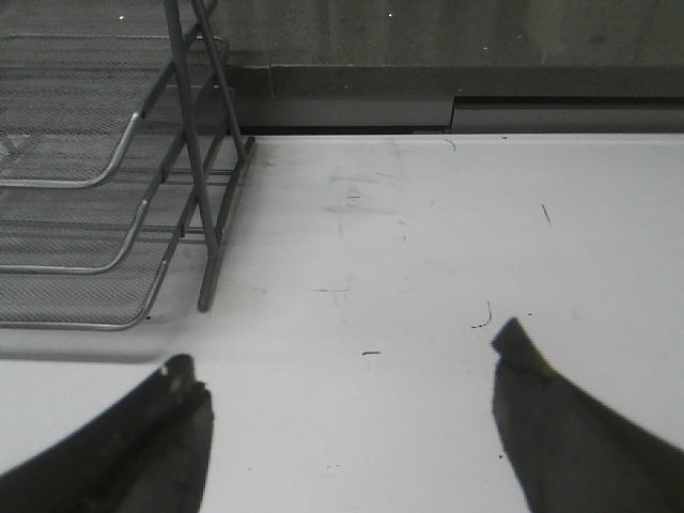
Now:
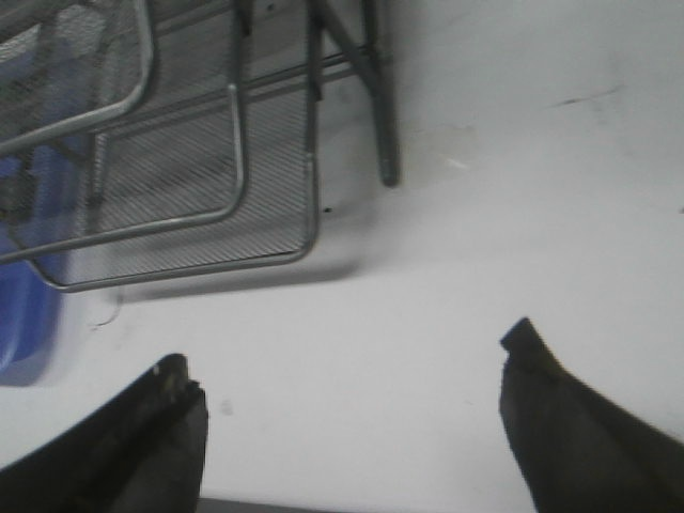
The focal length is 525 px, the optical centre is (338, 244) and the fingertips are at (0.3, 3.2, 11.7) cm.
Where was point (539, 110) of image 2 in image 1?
[305, 290]
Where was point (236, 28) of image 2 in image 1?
[158, 177]
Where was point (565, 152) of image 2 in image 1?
[314, 314]
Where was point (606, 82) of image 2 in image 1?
[343, 286]
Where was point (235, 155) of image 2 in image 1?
[126, 238]
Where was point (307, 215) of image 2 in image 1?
[144, 300]
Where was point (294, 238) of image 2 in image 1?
[127, 315]
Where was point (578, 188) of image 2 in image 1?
[316, 334]
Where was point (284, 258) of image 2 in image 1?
[114, 326]
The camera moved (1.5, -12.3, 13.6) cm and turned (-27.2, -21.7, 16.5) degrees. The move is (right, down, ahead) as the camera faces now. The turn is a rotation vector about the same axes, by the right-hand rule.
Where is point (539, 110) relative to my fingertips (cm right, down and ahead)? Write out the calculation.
Match in image 1: (305, 290)
Lens distortion: small
With the camera's turn undone = (305, 290) rotated by (27.2, 21.7, -16.5) degrees = (493, 2)
Disparity in y = 2 − 110 = -108 px
Pixels from centre = 2 − 244 = -242 px
Depth = (focal length × move down − pixels from centre × move ahead) / disparity = (525 × (-12.3) − (-242) × 13.6) / (-108) = (-6457.5 − (-3291.2)) / (-108) = -3166.3 / (-108) = 29.3 cm
Right of the camera ≈ 11.1 cm
Down from the camera ≈ -7.4 cm
From the fingertips = (right, down, depth) − fingertips = (11.1, -7.4, 29.3) − (0.3, 3.2, 11.7) = (10.8, -10.6, 17.6) cm
Between the fingers? no
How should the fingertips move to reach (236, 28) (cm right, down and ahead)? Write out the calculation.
Match in image 1: (158, 177)
Lens distortion: small
With the camera's turn undone = (158, 177) rotated by (27.2, 21.7, -16.5) degrees = (300, -65)
Disparity in y = -65 − 28 = -93 px
Pixels from centre = -65 − 244 = -309 px
Depth = (focal length × move down − pixels from centre × move ahead) / disparity = (525 × (-12.3) − (-309) × 13.6) / (-93) = (-6457.5 − (-4202.4)) / (-93) = -2255.1 / (-93) = 24.2 cm
Right of the camera = (x − centre x) × depth / focal length = (236 − 338) × 24.2 / 525 = -4.7 cm
Down from the camera = (y − centre y) × depth / focal length = (28 − 244) × 24.2 / 525 = -10.0 cm
From the fingertips = (right, down, depth) − fingertips = (-4.7, -10.0, 24.2) − (0.3, 3.2, 11.7) = (-5.0, -13.2, 12.5) cm
Between the fingers? no
